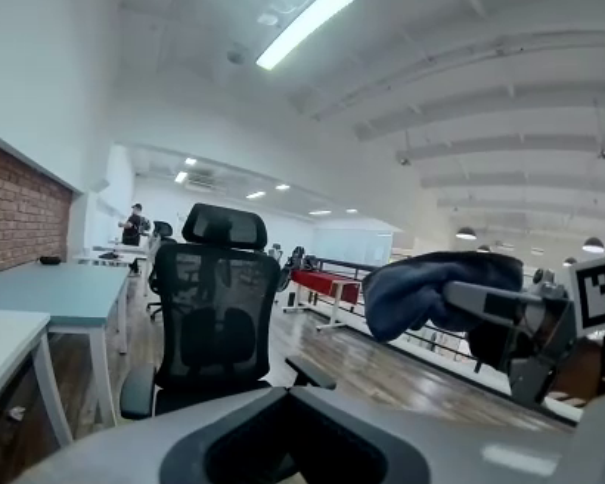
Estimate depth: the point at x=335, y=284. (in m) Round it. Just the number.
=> 2.9
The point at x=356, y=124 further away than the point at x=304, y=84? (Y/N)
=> Y.
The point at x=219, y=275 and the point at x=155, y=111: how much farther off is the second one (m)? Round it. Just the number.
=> 1.4
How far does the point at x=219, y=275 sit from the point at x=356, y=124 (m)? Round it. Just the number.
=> 4.0
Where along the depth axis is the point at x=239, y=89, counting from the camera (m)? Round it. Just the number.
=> 2.8
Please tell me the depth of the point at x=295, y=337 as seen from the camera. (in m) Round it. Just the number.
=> 2.5
